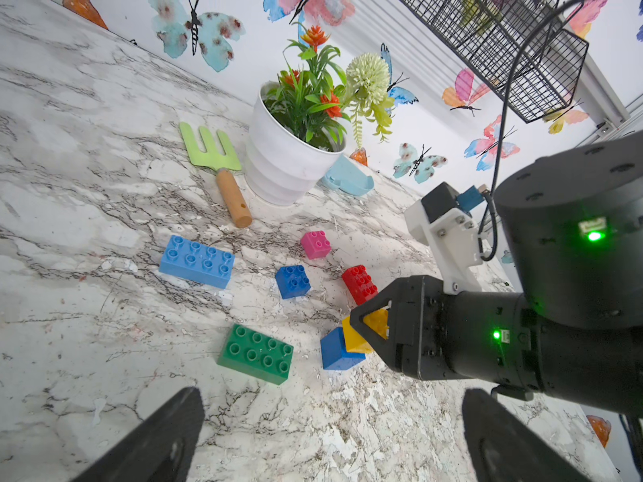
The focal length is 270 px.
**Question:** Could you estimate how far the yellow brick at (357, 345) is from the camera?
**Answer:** Approximately 10.4 inches.

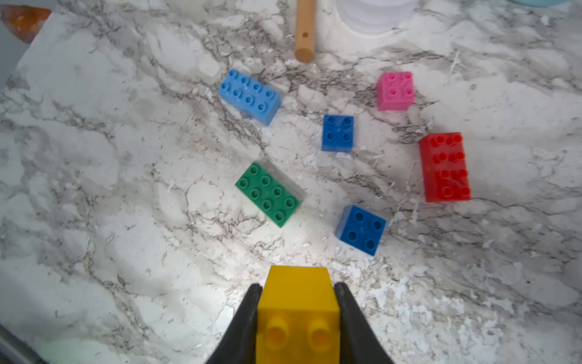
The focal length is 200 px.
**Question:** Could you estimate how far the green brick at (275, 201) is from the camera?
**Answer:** Approximately 8.1 inches.

